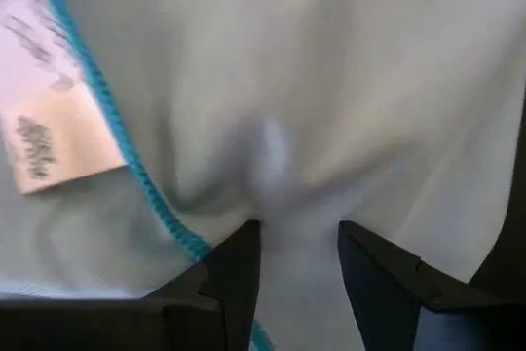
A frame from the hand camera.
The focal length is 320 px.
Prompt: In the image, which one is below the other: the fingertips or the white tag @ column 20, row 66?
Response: In the image, the fingertips are below the white tag @ column 20, row 66.

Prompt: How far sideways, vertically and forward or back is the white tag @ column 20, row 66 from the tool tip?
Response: Should be 97 mm to the left, 55 mm up and 18 mm forward.

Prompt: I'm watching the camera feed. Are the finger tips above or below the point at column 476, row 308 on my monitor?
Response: The finger tips appear above the point at column 476, row 308 in the camera image.

